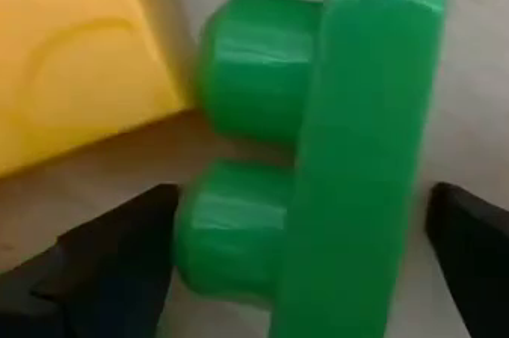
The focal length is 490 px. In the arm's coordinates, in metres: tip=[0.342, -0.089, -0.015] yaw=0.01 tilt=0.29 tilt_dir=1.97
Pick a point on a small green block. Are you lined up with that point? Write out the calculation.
Small green block: at (325, 175)
Where the gripper would land: (309, 200)
Error right in the picture ≈ 0.003 m
Error up in the picture ≈ 0.011 m
Picture right, in the arm's axes = (cos(yaw), sin(yaw)) = (cos(0.01), sin(0.01)) = (1.000, 0.010)
Picture up, in the arm's axes = (-sin(yaw), cos(yaw)) = (-0.010, 1.000)
Move = error right × picture right + error up × picture up = 0.003 × (1.000, 0.010) + 0.011 × (-0.010, 1.000) = (0.003, 0.011) m
New position = tip + move = (0.342, -0.089) + (0.003, 0.011) = (0.345, -0.078) m
Distance to move = √(0.003² + 0.011²) = 0.011 m
Lined up (within 0.02 m)? 0.011 < 0.02, so yes
